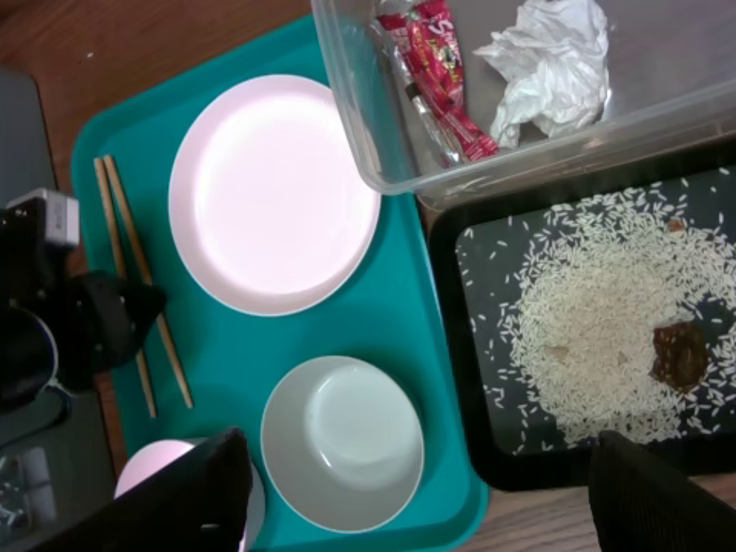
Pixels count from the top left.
- Are my fingertips within 0.11m of the teal tray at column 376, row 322?
- no
- pointing at the tissue: required horizontal and vertical move
(in m)
- 0.076m to the right / 0.067m up
- Compute the distance between the fingertips and the red wrapper. (in m)
- approx. 0.328m
- what's the forward distance to the tissue from the fingertips along the gripper's axis
(in m)
- approx. 0.255m
